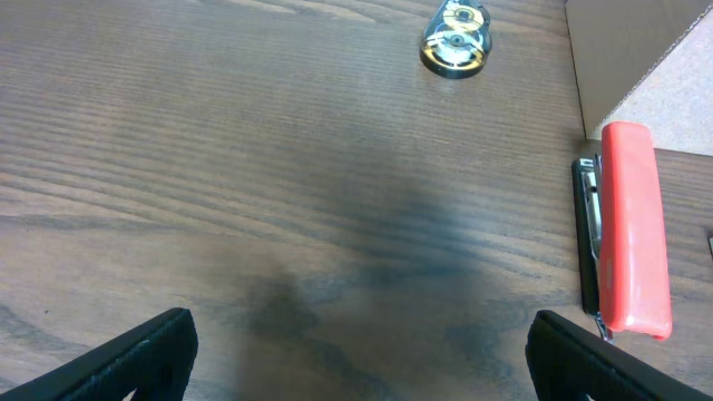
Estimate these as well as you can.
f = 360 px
For alignment with the red stapler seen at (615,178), the direction of travel is right.
Along where the gripper points, the separation between its tips and the red stapler is 8 centimeters.
